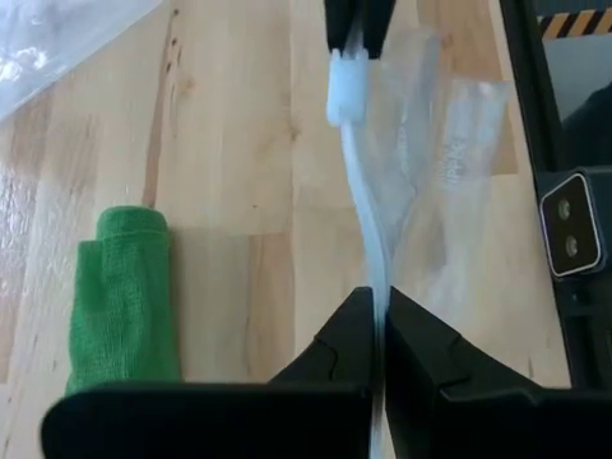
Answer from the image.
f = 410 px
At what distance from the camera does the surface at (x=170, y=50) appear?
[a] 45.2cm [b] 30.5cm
b
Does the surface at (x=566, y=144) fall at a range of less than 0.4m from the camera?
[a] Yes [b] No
a
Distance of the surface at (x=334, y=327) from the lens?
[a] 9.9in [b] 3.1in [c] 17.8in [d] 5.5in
b
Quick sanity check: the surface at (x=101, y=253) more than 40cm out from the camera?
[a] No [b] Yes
a
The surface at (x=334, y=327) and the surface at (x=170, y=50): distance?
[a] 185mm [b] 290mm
b
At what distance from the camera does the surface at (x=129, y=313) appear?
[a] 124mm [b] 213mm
b
